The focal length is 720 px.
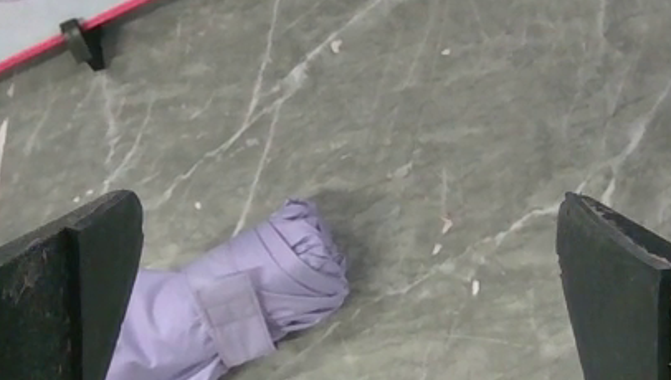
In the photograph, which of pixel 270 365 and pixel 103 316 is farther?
pixel 270 365

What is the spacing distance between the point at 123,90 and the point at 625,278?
1.554ft

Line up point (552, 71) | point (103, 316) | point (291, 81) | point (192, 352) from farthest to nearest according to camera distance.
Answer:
point (291, 81) > point (552, 71) > point (192, 352) > point (103, 316)

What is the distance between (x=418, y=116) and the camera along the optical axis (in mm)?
456

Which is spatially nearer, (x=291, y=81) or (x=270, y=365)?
(x=270, y=365)

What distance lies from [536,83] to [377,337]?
0.600 ft

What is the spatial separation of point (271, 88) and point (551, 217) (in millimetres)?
205

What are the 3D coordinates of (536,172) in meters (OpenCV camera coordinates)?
(0.121, -0.011, 0.425)

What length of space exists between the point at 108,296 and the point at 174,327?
0.891 feet

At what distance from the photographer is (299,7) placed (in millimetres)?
506

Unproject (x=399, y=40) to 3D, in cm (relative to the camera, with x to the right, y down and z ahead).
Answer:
(4.3, -10.1, 47.6)

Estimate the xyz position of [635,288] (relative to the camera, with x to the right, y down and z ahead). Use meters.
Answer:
(0.043, 0.014, 0.103)

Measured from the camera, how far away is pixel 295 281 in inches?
15.34

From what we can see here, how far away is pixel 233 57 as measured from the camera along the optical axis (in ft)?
1.67

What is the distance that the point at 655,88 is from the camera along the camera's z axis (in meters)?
0.42

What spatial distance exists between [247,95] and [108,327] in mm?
371

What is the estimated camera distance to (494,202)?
1.399 feet

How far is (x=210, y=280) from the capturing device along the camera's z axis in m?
0.40

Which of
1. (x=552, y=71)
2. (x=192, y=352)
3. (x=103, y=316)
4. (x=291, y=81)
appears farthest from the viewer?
(x=291, y=81)

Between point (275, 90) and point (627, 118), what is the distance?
0.753 ft

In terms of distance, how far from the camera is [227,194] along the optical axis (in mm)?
478

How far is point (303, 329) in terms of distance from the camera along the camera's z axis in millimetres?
437
